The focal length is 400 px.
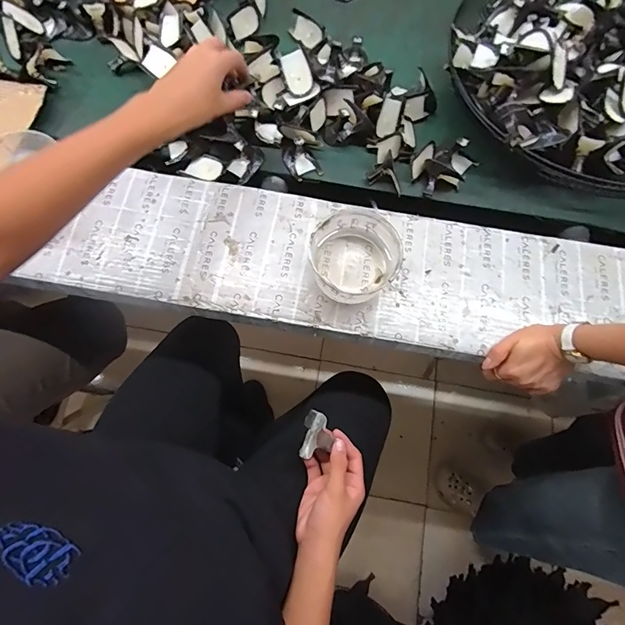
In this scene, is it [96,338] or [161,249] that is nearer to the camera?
[161,249]

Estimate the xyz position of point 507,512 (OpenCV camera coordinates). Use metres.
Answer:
(0.423, 0.435, 0.864)

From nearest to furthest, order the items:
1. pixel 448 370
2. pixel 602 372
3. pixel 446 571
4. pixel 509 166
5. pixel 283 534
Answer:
1. pixel 283 534
2. pixel 602 372
3. pixel 509 166
4. pixel 446 571
5. pixel 448 370

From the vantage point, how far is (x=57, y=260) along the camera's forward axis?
0.556 metres

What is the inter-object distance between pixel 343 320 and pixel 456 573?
103.1 cm

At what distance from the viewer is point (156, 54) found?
25.34 inches

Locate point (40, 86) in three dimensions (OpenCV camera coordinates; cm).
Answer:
(-43.4, -36.0, 63.4)

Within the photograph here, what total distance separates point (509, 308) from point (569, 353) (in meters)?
0.096

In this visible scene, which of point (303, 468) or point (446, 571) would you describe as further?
point (446, 571)

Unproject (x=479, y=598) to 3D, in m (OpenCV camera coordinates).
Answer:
(0.457, 0.783, 1.088)

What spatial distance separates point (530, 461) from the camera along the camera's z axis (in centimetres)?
116.4

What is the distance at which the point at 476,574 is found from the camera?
1.125 m

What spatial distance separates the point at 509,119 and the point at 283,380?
100.3 centimetres

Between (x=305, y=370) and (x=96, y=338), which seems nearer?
(x=96, y=338)

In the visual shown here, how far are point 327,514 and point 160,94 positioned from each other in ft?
1.681

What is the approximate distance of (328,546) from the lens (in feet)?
1.496

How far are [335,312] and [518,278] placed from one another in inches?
10.68

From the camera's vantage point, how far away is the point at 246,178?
0.627 metres

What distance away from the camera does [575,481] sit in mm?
669

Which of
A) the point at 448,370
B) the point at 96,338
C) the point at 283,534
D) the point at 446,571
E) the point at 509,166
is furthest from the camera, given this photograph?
the point at 448,370

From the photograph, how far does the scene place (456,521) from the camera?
4.012 feet

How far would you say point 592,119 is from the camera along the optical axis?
0.567m

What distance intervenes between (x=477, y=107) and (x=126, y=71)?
0.584 meters
